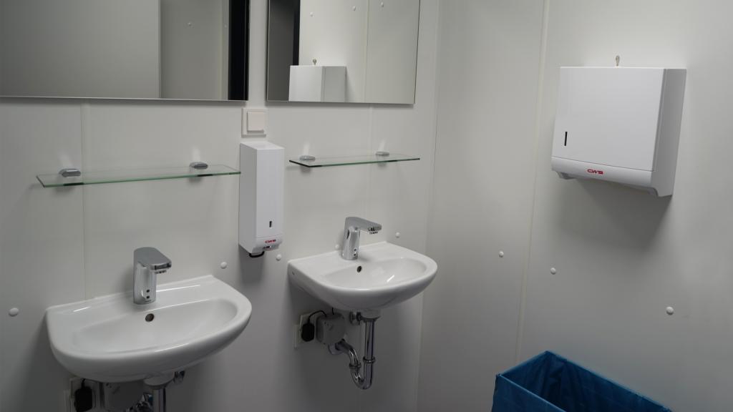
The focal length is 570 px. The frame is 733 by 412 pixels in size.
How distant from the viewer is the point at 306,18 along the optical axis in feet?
5.82

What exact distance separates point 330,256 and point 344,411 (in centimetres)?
63

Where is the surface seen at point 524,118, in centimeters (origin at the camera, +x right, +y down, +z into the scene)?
(52, -29, 188)

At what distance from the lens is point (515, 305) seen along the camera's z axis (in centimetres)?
198

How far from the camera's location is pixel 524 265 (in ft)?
6.35

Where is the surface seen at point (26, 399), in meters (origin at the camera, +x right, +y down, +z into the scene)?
(-0.86, 0.49, 1.45)

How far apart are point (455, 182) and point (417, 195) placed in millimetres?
164

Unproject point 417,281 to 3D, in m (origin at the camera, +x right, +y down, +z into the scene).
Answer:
(0.16, 0.23, 1.74)

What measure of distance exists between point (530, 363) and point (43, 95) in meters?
1.53

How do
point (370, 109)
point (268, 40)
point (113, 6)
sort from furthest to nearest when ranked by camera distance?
point (370, 109)
point (268, 40)
point (113, 6)

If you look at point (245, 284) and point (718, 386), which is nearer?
point (718, 386)

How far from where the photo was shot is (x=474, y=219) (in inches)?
82.4

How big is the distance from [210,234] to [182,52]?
0.52 meters

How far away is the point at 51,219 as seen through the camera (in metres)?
1.41

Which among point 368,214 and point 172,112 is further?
point 368,214

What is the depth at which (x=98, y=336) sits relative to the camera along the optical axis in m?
1.42

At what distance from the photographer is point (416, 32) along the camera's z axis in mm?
2096

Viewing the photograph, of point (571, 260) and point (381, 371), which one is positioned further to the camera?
point (381, 371)

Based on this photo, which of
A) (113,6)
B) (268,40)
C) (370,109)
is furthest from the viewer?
(370,109)

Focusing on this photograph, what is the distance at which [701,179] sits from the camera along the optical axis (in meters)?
1.46

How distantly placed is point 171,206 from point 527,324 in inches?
47.8

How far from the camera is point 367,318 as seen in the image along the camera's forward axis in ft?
6.40

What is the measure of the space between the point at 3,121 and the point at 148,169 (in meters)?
0.34
